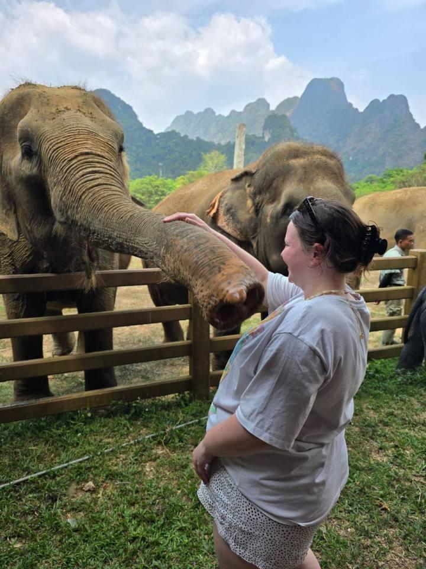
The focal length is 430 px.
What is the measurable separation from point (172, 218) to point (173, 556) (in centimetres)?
172

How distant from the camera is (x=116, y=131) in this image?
3.10 meters

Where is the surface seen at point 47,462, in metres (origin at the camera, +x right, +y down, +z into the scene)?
(-1.12, 1.21, 2.90)

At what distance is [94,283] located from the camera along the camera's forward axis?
301cm

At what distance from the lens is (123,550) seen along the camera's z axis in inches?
86.5

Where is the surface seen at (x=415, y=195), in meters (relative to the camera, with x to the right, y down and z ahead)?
(6.11, -2.68, 12.87)

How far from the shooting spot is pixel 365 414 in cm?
375

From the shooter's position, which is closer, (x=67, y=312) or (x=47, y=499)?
(x=47, y=499)

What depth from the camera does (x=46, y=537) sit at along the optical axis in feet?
7.41

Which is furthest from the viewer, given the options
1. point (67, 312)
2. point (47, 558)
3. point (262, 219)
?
point (67, 312)

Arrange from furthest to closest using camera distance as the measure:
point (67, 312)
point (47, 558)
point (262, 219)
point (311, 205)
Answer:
point (67, 312)
point (262, 219)
point (47, 558)
point (311, 205)

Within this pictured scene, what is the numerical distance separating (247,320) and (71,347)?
3.07 meters

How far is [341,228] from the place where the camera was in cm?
111

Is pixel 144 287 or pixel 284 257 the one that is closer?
pixel 284 257

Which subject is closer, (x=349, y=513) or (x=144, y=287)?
(x=349, y=513)

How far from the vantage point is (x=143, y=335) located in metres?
7.11

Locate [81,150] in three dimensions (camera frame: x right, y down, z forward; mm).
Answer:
(-821, -840, 2674)

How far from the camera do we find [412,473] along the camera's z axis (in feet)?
9.70

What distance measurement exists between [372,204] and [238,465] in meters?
14.0

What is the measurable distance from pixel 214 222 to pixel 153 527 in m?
3.18

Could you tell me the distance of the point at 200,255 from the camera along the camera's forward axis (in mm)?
1340

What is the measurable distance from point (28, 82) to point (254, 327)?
3240 millimetres

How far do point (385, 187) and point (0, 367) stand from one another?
97.8ft
